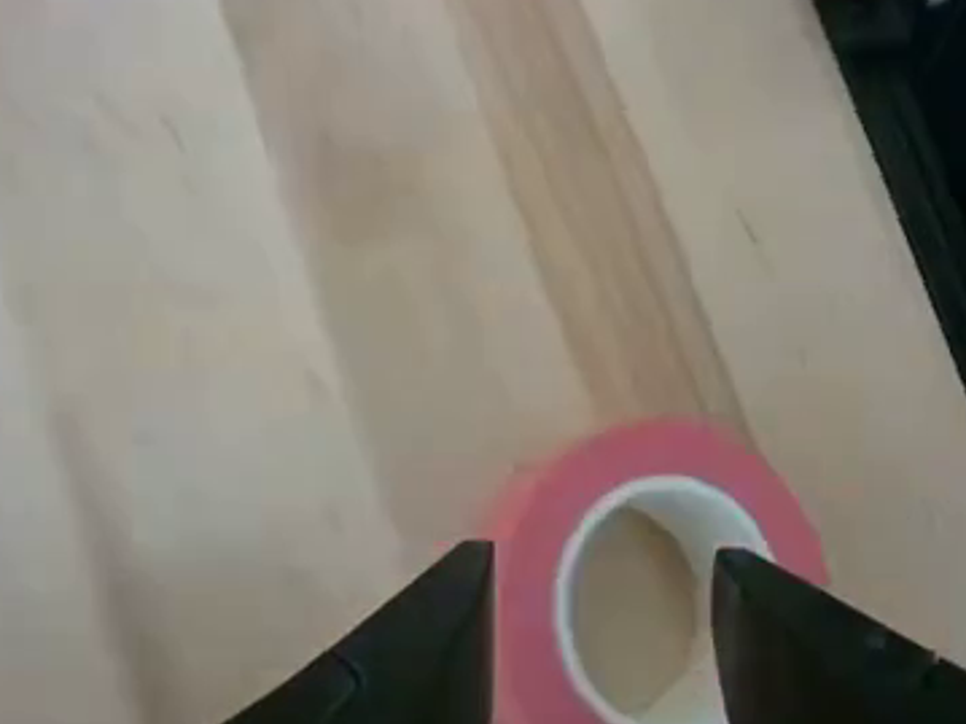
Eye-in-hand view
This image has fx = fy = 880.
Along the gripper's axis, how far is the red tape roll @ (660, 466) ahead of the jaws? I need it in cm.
4 cm more.

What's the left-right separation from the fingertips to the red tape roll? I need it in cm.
1 cm right, approximately.

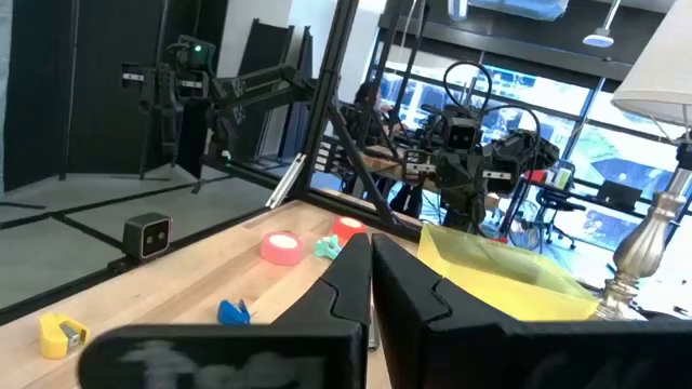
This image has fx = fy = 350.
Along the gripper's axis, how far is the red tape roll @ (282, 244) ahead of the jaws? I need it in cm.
37 cm more.

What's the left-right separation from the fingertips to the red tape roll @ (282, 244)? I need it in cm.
10 cm left, approximately.

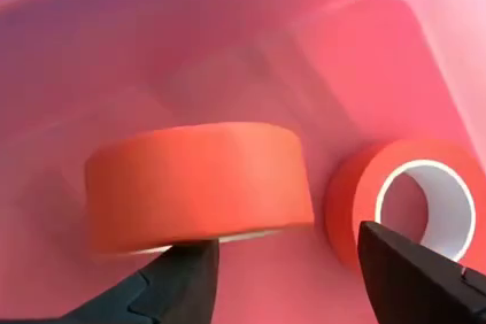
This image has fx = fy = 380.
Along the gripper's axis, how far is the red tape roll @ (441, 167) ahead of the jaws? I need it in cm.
4 cm more.

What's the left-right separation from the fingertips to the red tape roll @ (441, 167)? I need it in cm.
6 cm right, approximately.

